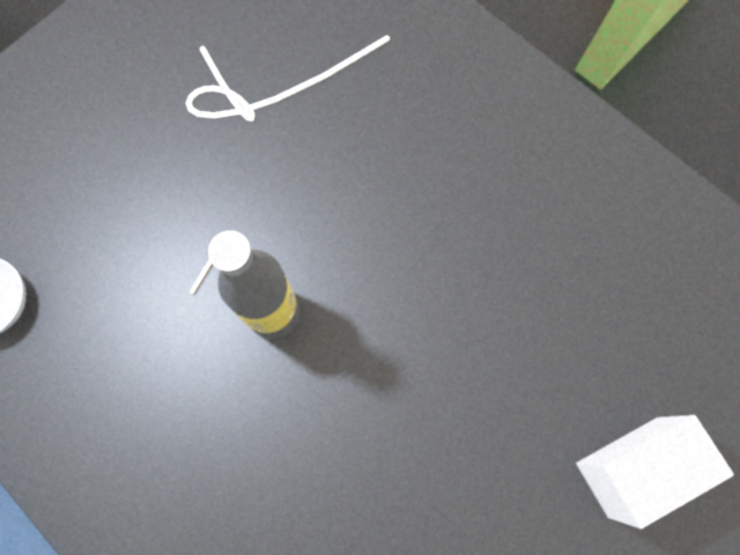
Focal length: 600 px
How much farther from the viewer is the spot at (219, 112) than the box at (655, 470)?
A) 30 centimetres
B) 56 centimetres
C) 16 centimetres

C

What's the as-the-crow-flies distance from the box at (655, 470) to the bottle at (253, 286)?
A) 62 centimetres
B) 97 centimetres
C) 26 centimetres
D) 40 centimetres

D

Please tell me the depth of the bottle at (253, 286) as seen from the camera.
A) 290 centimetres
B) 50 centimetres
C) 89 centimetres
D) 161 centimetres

B

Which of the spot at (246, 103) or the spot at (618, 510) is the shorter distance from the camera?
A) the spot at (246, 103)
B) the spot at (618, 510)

B

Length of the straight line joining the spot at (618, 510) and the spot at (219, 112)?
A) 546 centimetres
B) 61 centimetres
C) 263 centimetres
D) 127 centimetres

B

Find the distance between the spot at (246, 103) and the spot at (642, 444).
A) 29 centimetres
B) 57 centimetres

B

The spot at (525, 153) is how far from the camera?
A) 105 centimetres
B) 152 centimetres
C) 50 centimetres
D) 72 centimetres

D

